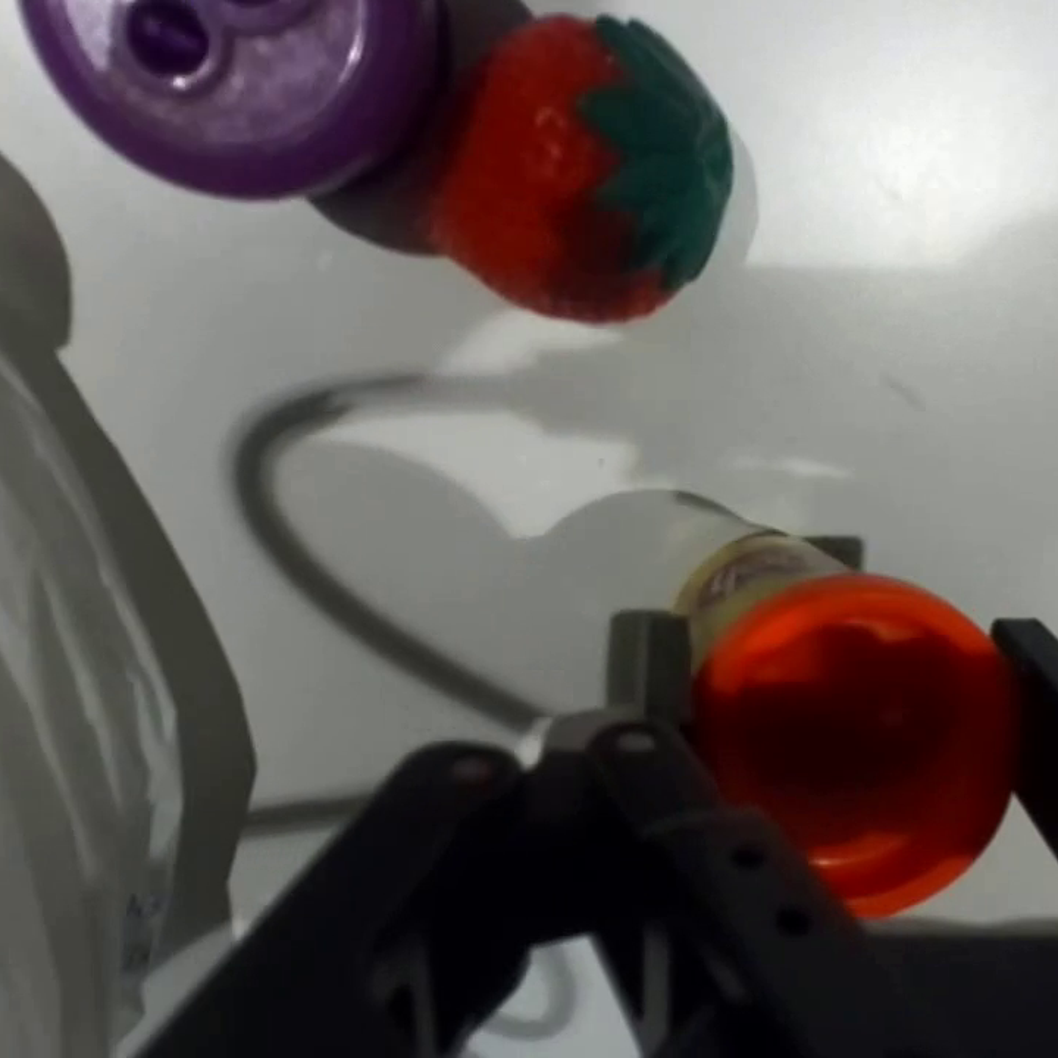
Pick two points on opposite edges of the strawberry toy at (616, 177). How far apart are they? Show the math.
Actual span ≈ 3.9 cm
Endpoints: (462, 119), (723, 218)
Span in pixels = sqrt((723 - 462)^2 + (218 - 119)^2) = 279 px
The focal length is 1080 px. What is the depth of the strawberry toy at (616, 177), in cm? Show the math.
Depth = focal length * actual span / span in pixels = 1080 * 3.9 / 279 = 15.1 cm
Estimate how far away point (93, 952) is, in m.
0.184
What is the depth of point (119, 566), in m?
0.193
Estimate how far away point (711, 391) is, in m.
0.201
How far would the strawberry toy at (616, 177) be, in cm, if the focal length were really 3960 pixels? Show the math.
Depth = focal length * actual span / span in pixels = 3960 * 3.9 / 279 = 55.4 cm
